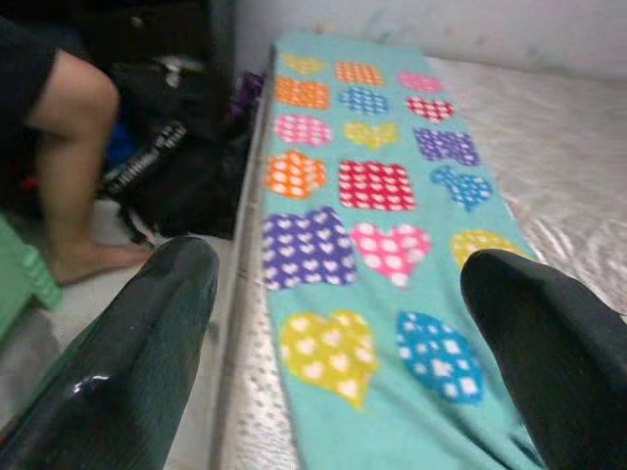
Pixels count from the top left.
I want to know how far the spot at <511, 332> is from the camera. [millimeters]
~84 mm

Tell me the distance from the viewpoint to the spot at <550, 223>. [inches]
~28.9 in

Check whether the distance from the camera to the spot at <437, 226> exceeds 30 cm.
yes

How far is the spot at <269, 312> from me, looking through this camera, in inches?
~19.3 in

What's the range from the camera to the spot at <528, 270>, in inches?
~3.2 in

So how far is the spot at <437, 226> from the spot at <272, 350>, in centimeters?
~35.2 cm

